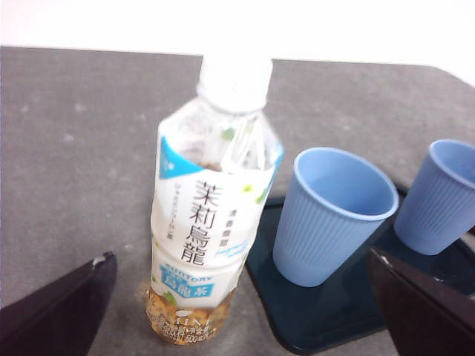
Question: How far is the pale bottle from the end of the gripper fingers? Report lengths in cm. No need to be exact.
Answer: About 5 cm

